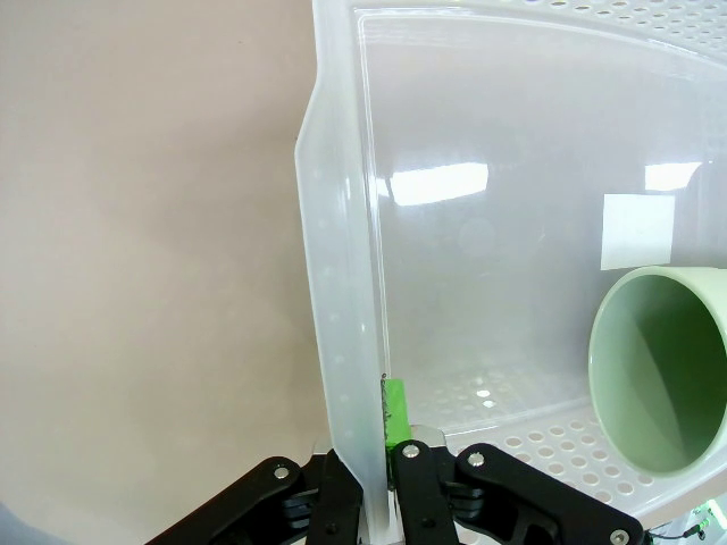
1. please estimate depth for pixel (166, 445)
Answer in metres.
0.220 metres.
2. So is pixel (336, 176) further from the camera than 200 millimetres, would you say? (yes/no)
No.
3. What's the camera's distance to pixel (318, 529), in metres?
0.077 metres.
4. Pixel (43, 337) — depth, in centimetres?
20.2 centimetres.
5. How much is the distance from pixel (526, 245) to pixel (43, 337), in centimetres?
27.8 centimetres.
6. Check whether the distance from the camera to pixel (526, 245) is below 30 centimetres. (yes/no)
Yes.
